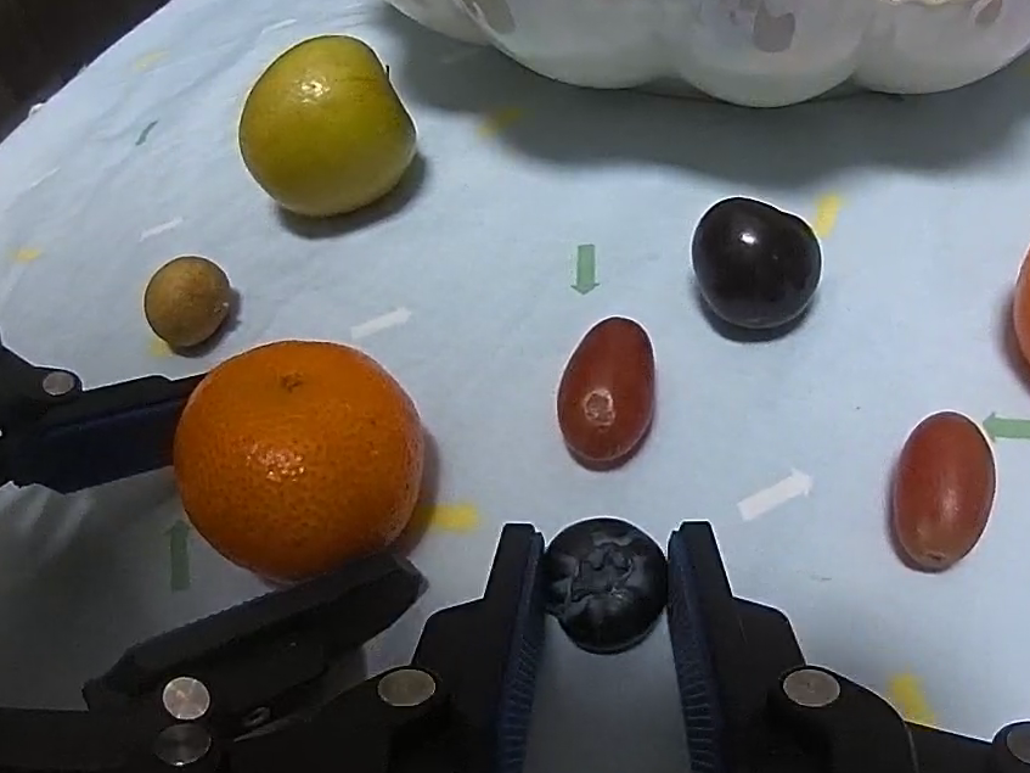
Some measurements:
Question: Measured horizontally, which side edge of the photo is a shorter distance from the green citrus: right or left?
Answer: left

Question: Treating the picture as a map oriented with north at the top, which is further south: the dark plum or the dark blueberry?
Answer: the dark blueberry

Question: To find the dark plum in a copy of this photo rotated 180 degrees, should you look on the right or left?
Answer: left

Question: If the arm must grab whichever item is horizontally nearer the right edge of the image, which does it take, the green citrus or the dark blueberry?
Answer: the dark blueberry

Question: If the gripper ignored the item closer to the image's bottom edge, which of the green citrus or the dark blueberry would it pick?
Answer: the green citrus

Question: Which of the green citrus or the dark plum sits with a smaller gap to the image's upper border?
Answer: the green citrus

